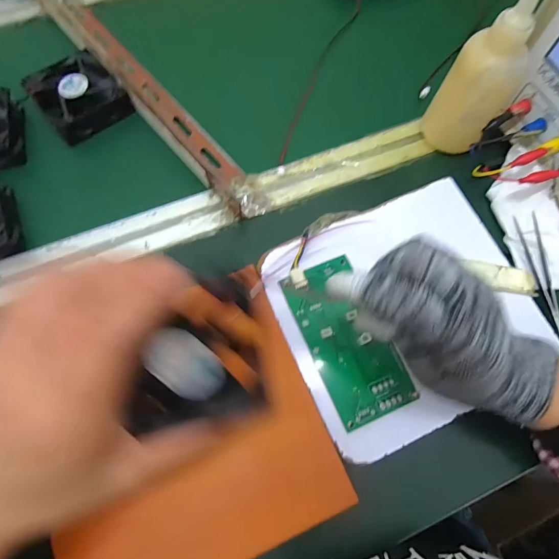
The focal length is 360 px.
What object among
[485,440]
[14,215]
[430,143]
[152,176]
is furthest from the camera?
[152,176]

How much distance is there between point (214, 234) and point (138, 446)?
21.8cm

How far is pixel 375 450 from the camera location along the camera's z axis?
0.261 meters

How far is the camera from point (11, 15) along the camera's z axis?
1.479 feet

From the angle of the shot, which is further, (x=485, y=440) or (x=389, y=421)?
(x=485, y=440)

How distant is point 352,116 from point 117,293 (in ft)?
1.717

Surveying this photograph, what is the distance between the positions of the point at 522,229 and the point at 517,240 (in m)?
0.011

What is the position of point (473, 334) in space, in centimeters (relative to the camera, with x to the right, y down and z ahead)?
(10.0, 2.9, 17.9)

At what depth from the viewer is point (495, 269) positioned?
308mm

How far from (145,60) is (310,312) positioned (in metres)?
0.407

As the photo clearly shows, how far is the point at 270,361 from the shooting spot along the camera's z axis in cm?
28.3

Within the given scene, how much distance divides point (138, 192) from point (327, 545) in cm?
43.8

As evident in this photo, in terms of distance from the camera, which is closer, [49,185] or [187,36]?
[49,185]

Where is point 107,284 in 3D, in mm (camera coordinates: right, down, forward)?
(-66, 2, 140)

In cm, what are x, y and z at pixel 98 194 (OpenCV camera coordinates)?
(-21.5, -10.0, 43.8)

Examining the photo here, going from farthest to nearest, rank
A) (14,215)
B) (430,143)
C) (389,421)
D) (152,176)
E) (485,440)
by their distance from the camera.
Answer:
(152,176) > (430,143) > (14,215) > (485,440) > (389,421)

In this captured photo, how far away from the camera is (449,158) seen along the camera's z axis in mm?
376

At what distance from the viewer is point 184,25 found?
0.493 metres

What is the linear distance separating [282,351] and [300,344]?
1.6cm

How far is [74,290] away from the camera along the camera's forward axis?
0.135m

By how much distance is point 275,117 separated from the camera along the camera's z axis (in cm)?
55.4

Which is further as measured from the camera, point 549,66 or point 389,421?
point 549,66

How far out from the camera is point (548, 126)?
1.109 ft
